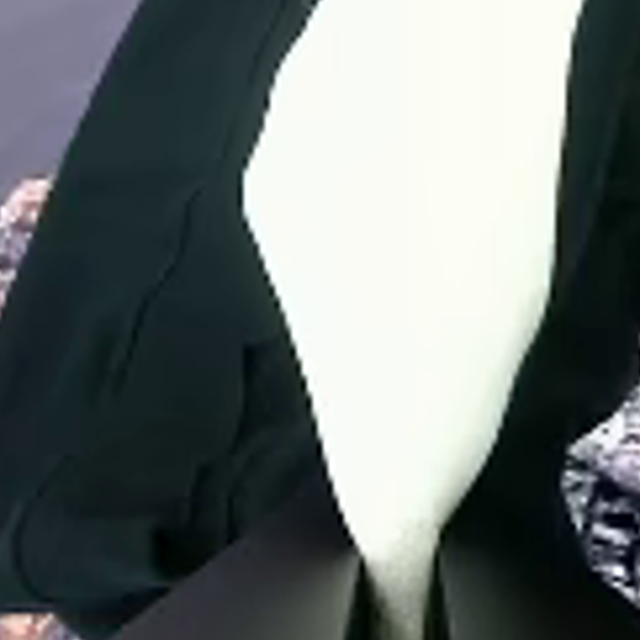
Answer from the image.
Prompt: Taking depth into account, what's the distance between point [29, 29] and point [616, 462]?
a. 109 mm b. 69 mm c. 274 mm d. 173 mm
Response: c

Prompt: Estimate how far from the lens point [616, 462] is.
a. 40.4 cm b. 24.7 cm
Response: a

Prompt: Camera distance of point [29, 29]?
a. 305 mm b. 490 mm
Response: b

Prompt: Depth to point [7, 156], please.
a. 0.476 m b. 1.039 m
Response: a

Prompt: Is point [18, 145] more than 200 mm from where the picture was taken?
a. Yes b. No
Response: a

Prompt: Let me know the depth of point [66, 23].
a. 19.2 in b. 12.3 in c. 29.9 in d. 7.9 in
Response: a

